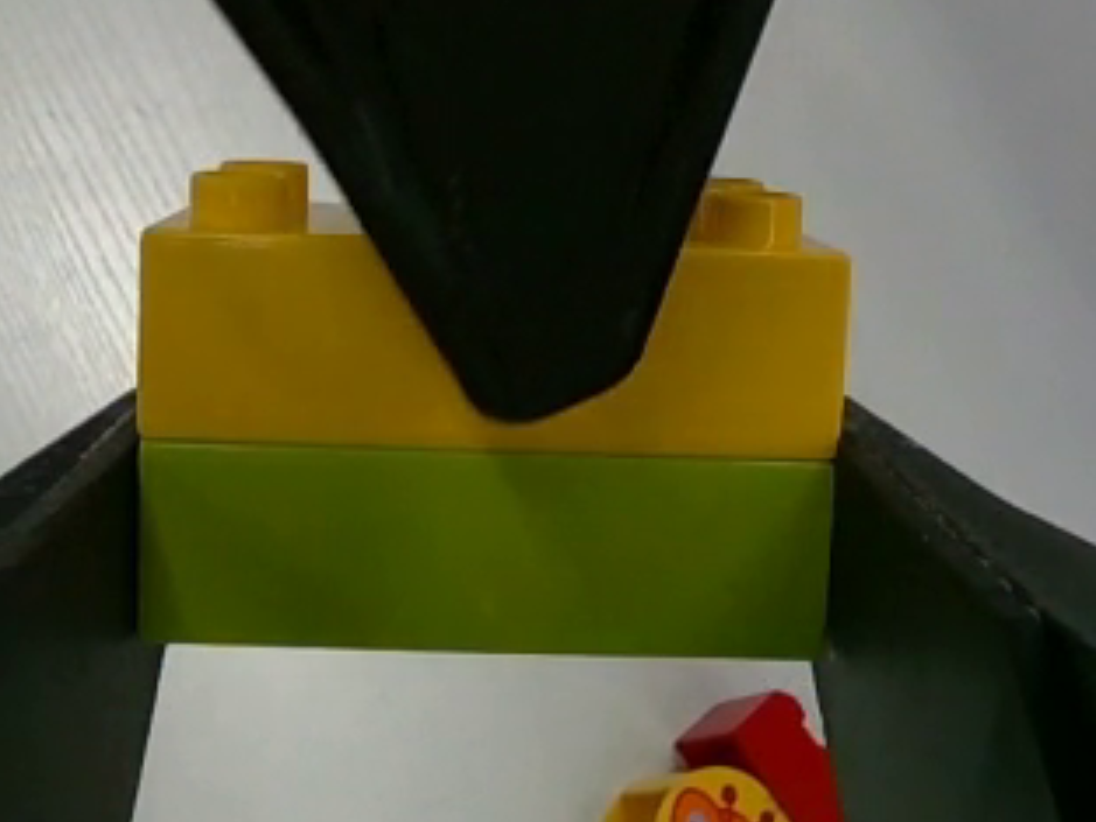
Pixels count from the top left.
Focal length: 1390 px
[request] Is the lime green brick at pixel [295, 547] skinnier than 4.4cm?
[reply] Yes.
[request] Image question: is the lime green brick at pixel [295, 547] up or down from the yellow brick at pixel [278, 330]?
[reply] Down.
